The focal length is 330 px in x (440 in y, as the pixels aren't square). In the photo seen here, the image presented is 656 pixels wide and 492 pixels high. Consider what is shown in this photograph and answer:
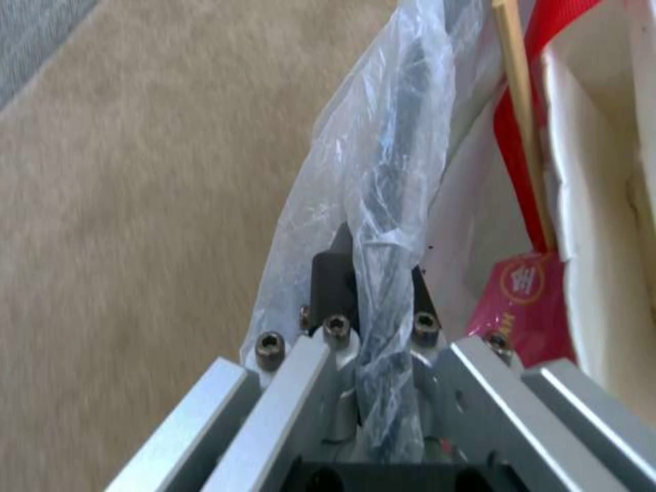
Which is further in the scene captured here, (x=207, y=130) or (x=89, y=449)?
(x=207, y=130)

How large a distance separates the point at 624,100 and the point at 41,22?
2.329 ft

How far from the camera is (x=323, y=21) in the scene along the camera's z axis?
0.54 m

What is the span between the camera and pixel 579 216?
105 millimetres

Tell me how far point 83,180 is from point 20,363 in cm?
17.5

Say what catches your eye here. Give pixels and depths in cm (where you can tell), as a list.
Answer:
- white slipper [594,260]: 10.5 cm
- wooden stick [523,108]: 11.1 cm
- bag [383,205]
- red packet [523,301]

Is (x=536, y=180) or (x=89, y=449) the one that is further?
(x=89, y=449)

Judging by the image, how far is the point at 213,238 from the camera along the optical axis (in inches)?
16.37

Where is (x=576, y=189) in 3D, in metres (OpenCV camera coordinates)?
(0.079, -0.014, 0.105)

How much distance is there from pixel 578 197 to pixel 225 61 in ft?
1.62

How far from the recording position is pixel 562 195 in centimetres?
10.4

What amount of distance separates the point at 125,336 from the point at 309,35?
416 millimetres

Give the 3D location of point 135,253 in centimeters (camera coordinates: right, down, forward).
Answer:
(-23.8, 0.3, 41.2)

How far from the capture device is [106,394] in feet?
1.19

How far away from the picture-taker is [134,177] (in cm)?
43.3

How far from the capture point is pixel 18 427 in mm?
339

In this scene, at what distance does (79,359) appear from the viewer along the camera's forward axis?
36.9cm

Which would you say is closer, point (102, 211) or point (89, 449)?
point (89, 449)
